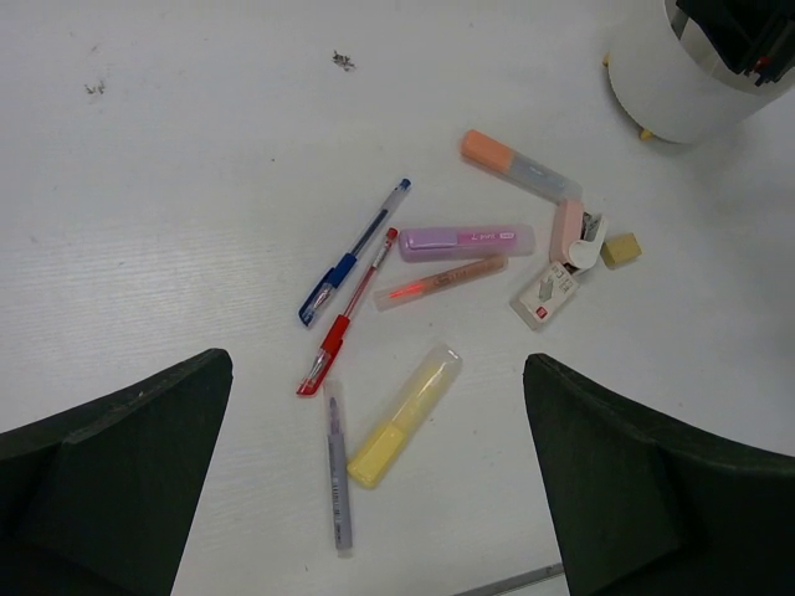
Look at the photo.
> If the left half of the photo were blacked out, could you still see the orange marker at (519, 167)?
yes
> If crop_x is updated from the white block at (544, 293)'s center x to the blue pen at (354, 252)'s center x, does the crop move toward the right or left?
left
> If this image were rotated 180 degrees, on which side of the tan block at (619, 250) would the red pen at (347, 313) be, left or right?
right
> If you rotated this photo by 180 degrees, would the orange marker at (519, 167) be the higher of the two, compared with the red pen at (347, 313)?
no
